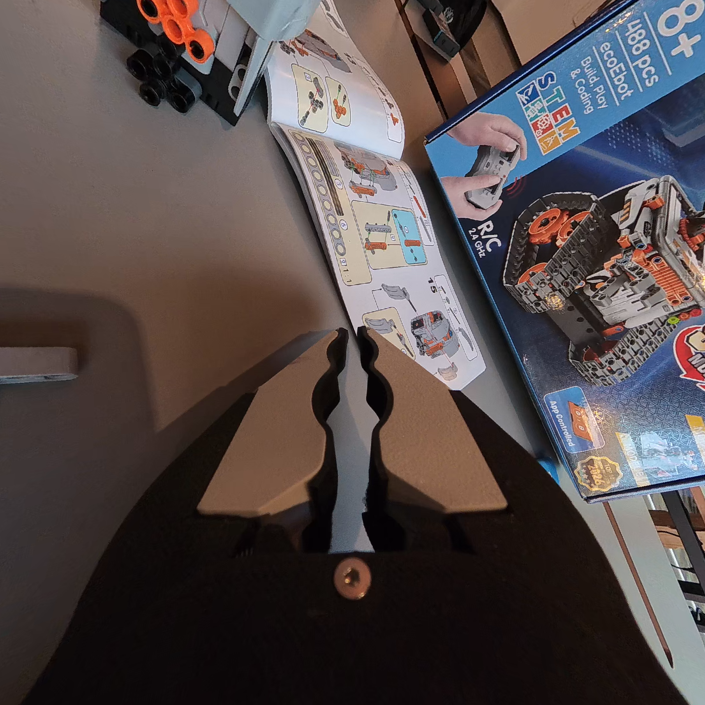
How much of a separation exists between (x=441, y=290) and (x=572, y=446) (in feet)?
0.54

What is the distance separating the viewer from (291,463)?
7.3 cm

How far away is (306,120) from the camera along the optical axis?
18.7 centimetres

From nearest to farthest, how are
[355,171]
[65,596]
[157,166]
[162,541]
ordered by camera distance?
[162,541], [65,596], [157,166], [355,171]

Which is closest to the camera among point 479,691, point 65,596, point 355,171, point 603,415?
point 479,691

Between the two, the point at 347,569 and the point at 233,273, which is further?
the point at 233,273

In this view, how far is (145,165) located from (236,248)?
1.69 inches

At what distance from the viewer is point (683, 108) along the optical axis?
0.19 m

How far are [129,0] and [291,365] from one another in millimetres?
152

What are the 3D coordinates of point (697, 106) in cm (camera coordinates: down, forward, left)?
(-15.0, 19.2, -21.1)

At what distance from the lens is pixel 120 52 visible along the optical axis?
0.436 ft

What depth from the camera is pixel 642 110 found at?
0.659 feet

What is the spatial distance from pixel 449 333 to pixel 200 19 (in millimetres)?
203

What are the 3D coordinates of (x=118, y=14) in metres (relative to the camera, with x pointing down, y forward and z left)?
(-0.133, 0.129, 0.092)

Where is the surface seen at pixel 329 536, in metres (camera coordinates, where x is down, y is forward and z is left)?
(0.076, 0.128, 0.010)

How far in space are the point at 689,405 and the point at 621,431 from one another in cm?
4.4

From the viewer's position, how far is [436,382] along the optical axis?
0.10 meters

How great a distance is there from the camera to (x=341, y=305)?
17.3 centimetres

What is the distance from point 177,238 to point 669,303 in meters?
0.30

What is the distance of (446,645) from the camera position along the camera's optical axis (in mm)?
42

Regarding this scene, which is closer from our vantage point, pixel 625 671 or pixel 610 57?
pixel 625 671

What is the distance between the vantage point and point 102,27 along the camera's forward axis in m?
0.13

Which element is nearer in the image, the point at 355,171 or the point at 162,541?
the point at 162,541
